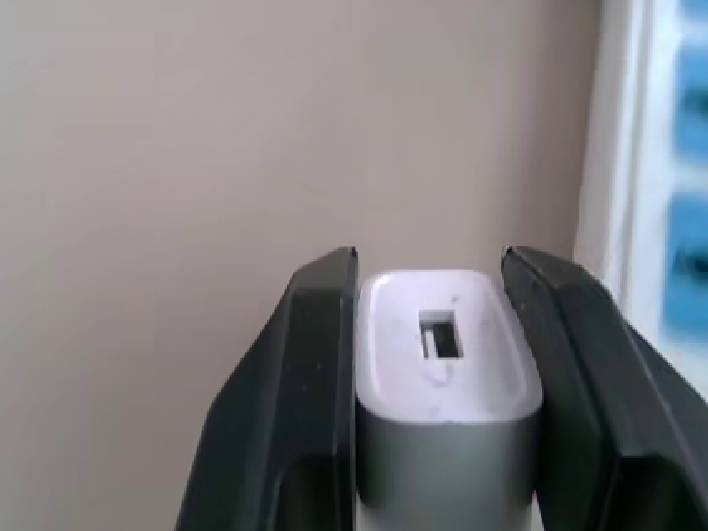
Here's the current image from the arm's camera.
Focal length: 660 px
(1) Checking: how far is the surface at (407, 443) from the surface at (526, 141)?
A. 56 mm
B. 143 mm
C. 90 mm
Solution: B. 143 mm
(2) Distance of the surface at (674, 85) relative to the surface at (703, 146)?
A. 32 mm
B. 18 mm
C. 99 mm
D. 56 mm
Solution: B. 18 mm
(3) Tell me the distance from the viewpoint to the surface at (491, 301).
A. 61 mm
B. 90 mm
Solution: B. 90 mm
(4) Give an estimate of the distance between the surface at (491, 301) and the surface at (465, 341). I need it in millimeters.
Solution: 10 mm
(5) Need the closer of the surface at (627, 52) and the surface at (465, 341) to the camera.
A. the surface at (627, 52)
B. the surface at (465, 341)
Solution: B. the surface at (465, 341)
